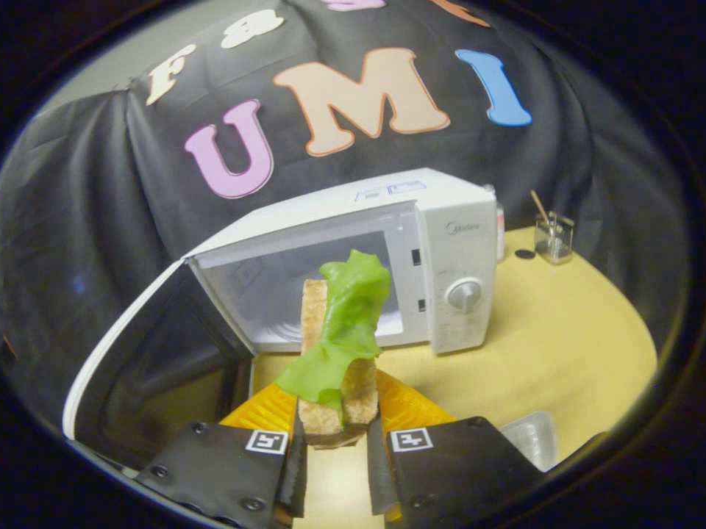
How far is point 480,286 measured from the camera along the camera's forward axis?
0.809ft

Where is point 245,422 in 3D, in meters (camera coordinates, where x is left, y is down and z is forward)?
(0.043, 0.074, 0.068)

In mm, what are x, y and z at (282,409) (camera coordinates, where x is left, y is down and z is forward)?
(30, 74, 83)

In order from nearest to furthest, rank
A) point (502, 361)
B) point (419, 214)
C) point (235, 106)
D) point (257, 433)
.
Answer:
point (257, 433) → point (419, 214) → point (502, 361) → point (235, 106)

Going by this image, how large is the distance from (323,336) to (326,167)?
510 millimetres

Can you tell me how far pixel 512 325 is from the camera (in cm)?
33.4

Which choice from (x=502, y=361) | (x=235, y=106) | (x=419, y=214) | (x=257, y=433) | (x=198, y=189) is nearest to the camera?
(x=257, y=433)

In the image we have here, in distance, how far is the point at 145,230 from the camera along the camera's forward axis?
20.31 inches

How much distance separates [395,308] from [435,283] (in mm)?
139

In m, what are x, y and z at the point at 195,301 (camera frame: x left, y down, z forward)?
(0.226, 0.060, 0.279)

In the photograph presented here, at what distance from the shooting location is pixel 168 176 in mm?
492

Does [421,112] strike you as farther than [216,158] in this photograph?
No

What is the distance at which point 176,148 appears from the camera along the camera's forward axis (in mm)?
436

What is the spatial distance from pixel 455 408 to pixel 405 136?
0.594m

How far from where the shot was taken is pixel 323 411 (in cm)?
8.5

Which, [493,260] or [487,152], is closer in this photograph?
[493,260]

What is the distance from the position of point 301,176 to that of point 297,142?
3.99 inches

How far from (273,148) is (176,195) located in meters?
0.351

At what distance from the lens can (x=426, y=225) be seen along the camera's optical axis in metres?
0.219

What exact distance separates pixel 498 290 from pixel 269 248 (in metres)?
0.448

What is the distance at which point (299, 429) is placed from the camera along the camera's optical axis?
72mm

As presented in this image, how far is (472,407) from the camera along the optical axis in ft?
0.752

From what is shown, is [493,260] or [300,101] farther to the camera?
[300,101]
